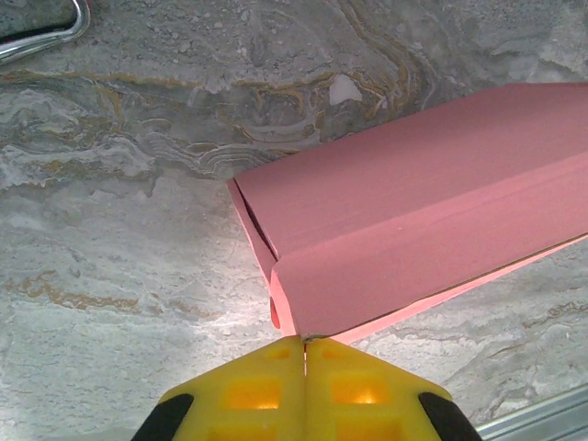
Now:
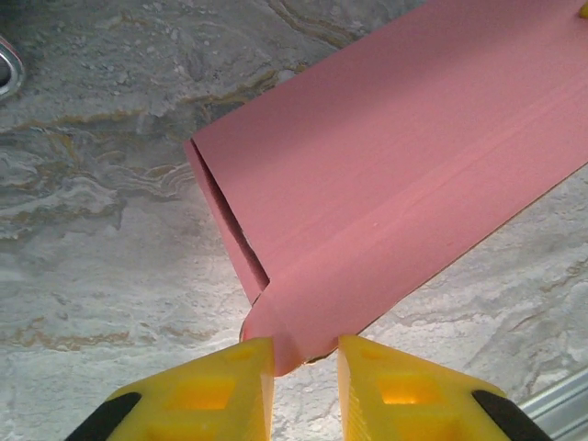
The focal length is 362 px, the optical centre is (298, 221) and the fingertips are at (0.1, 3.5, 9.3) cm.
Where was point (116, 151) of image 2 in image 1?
[162, 118]
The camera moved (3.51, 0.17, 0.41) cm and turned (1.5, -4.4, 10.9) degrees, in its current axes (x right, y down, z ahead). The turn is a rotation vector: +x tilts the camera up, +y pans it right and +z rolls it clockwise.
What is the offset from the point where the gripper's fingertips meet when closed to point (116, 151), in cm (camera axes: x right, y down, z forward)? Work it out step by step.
In image 1: (162, 118)
Lens distortion: small
Corrected for the turn = (162, 118) rotated by (-1.5, 4.4, -10.9) degrees = (178, 155)
Shift in x = 178 - 116 = 62 px
Pixels from centre = 178 - 298 = -120 px
Depth = (focal length · move right - pixels from centre · move ahead) / shift = (362 · 3.51 - (-120) · 0.41) / 62 = (1270.62 - (-49.2)) / 62 = 1319.82 / 62 = 21.3 cm
Right of the camera = (x - centre x) · depth / focal length = (116 - 298) · 21.3 / 362 = -10.7 cm
Down from the camera = (y - centre y) · depth / focal length = (151 - 221) · 21.3 / 362 = -4.1 cm
From the fingertips = (right, down, depth) - fingertips = (-10.7, -4.1, 21.3) - (0.1, 3.5, 9.3) = (-10.8, -7.6, 12.0) cm
Between the fingers? no
